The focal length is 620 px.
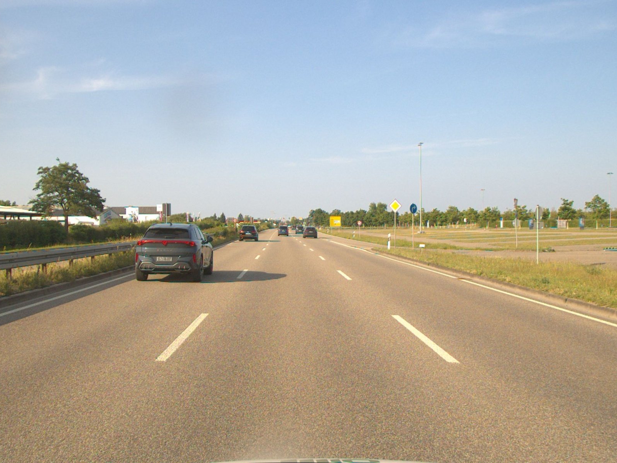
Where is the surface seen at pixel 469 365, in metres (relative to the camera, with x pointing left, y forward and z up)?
(-1.82, 7.09, -1.45)

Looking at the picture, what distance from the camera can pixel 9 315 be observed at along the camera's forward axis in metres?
10.5

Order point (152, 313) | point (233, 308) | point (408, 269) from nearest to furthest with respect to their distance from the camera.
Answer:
point (152, 313)
point (233, 308)
point (408, 269)

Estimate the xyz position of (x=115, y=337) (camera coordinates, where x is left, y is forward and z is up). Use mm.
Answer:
(2680, 8593, -1401)

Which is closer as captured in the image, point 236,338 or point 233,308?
point 236,338

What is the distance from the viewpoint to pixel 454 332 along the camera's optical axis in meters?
9.25

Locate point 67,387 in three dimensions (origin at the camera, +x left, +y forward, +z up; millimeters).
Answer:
(2272, 5829, -1404)

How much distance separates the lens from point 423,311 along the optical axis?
1170cm

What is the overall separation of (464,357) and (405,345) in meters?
0.89

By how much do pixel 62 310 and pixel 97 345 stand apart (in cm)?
356

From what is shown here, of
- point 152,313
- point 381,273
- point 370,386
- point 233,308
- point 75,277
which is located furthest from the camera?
point 381,273

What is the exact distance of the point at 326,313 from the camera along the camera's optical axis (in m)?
11.3

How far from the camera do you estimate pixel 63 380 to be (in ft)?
19.7

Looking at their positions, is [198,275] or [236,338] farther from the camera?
[198,275]

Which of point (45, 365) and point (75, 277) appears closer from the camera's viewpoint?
point (45, 365)

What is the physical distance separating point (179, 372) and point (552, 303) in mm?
9242

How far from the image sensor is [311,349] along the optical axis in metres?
7.88

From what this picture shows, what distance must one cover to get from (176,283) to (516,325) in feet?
31.8

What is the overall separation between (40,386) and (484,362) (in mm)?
4793

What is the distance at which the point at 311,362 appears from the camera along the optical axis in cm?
707

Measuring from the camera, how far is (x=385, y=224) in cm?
3794

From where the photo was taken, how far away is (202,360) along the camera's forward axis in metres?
7.22

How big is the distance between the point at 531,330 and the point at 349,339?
2954mm
